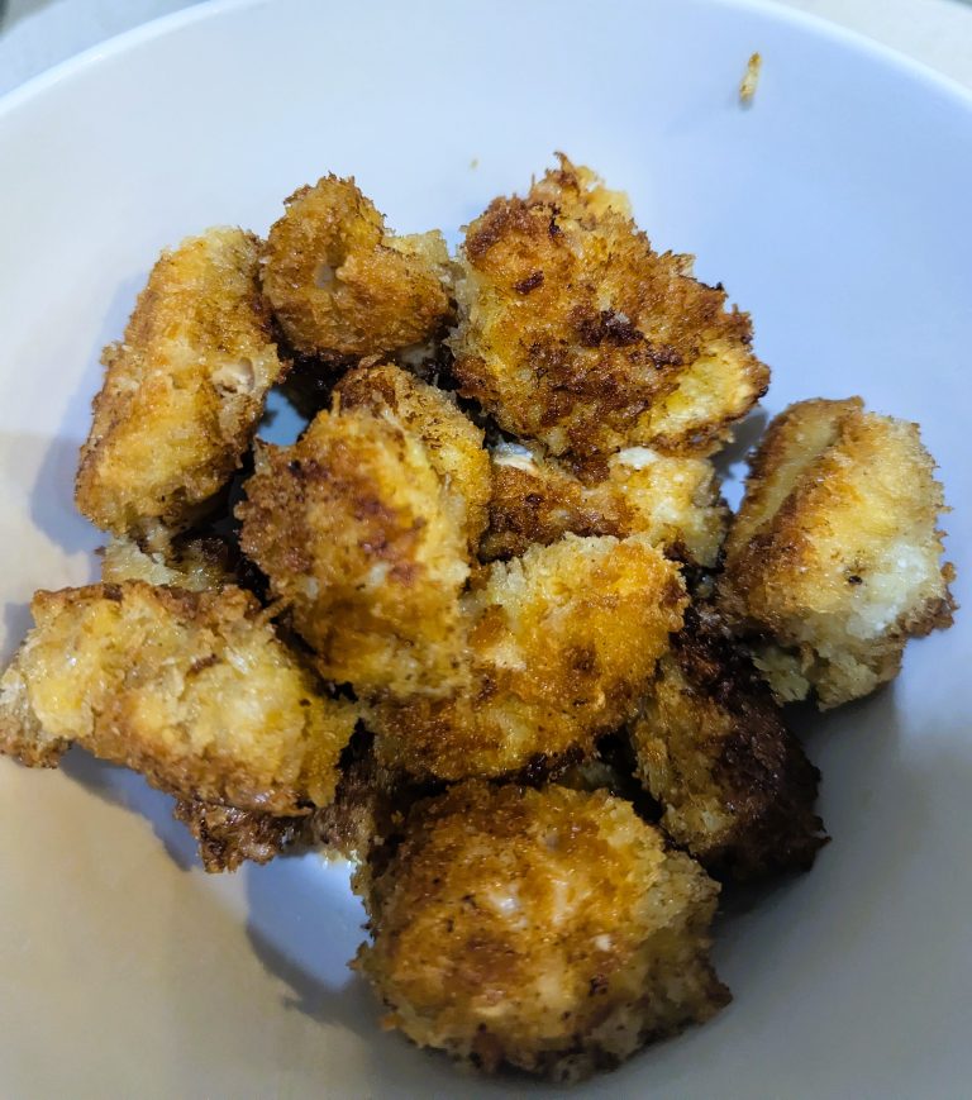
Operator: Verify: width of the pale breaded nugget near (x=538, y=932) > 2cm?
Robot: Yes.
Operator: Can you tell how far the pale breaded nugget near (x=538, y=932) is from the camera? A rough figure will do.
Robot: 15cm.
